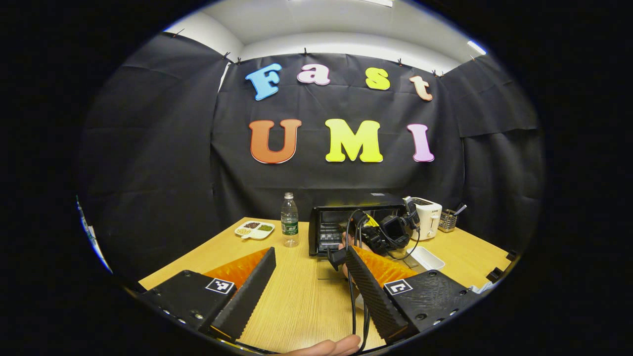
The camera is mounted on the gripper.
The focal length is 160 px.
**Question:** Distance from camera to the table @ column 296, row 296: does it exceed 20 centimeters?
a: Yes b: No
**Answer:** a

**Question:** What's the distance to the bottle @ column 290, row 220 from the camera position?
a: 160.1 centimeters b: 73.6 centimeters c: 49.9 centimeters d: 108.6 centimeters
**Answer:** c

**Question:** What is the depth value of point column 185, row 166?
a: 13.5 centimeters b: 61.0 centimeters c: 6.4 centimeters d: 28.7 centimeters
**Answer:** b

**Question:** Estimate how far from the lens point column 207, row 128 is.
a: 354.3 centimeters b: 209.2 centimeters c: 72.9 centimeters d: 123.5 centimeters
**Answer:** c

